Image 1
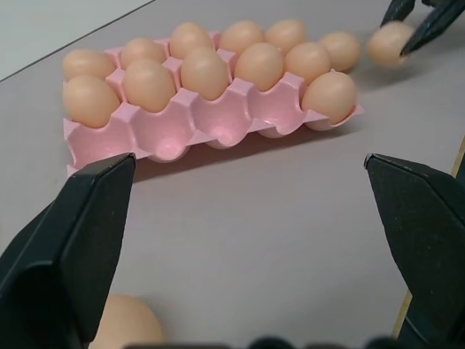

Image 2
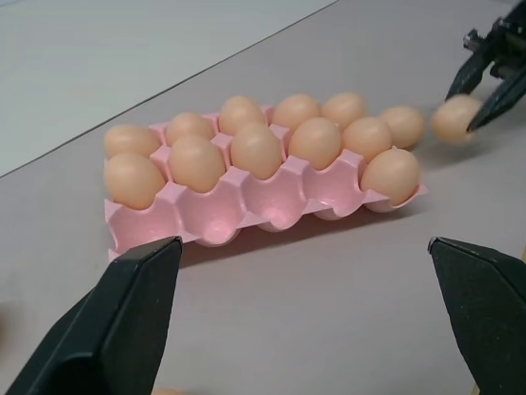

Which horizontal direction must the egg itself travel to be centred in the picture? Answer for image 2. right
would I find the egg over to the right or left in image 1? left
